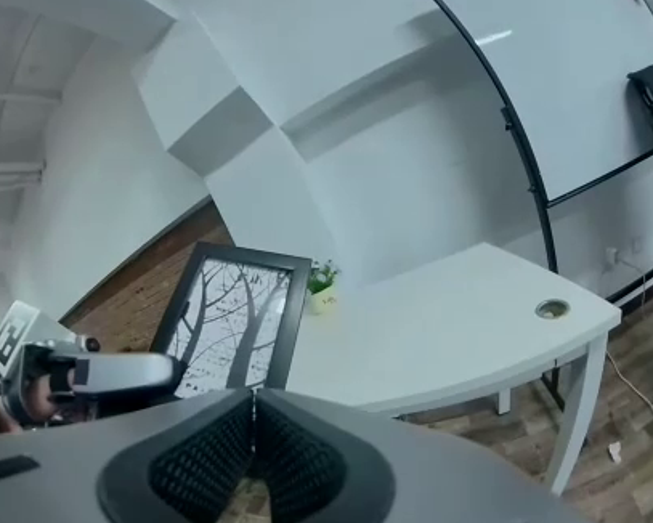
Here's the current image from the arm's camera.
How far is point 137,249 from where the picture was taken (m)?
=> Maybe 1.256 m.
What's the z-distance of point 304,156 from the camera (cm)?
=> It's about 107.0 cm away.
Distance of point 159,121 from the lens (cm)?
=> Roughly 79.0 cm.
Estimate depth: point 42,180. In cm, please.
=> I'd estimate 132.3 cm.
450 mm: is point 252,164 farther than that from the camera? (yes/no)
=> Yes
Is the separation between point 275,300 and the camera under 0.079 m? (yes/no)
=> No
